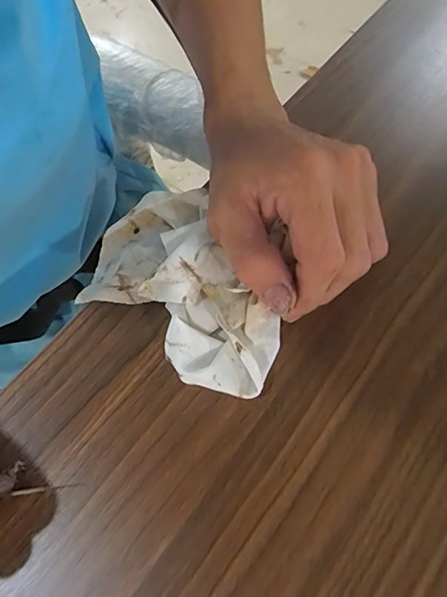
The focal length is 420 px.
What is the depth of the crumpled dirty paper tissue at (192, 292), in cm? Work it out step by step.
Edge pixels: (111, 225), (279, 350)
True span ≈ 11.8 cm
Span in pixels = sqrt((279 - 111)^2 + (350 - 225)^2) = 209 px
Depth = focal length * true span / span in pixels = 420 * 11.8 / 209 = 23.7 cm
